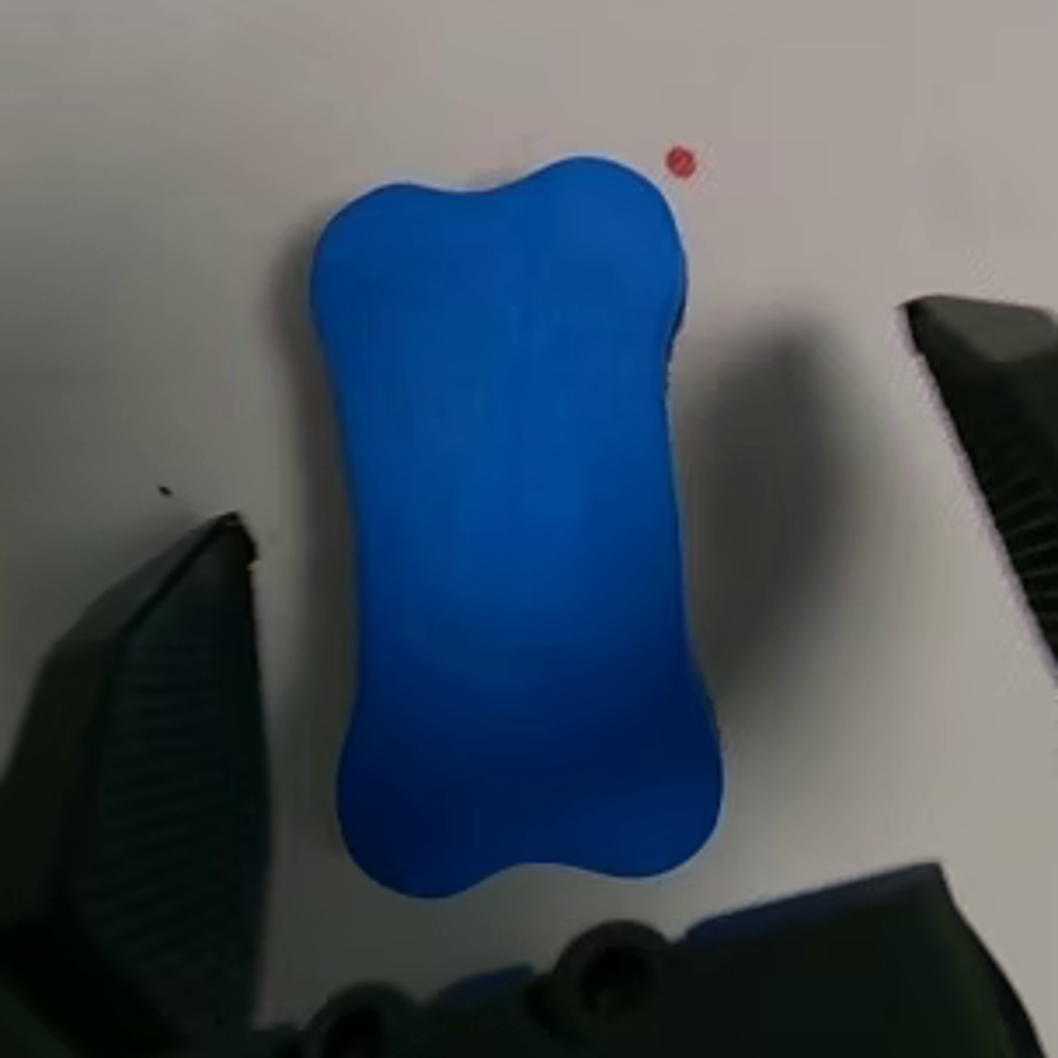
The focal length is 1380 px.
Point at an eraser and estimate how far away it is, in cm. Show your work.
Location: (513, 523)
Edge pixels: (352, 539), (679, 514)
Size in pixels = √((679 − 352)² + (539 − 514)²) = 328 px
Actual size ≈ 3.5 cm
Distance from the camera = focal length × actual size / size in pixels = 1380 × 3.5 / 328 = 14.7 cm
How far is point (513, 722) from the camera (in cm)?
14.7
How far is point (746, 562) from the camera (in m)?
0.167
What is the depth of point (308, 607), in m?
0.164
